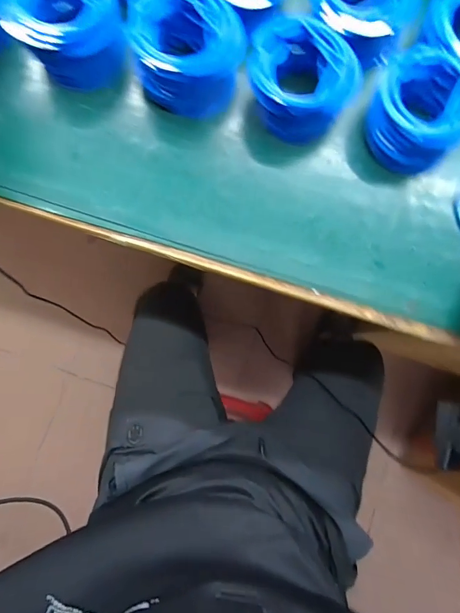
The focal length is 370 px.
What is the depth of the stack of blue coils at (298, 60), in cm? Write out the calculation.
Edges: (302, 14), (302, 144)
True size ~ 13.8 cm
Size in the image = 144 - 14 = 130 px
Depth = focal length * true size / size in the image = 370 * 13.8 / 130 = 39.3 cm
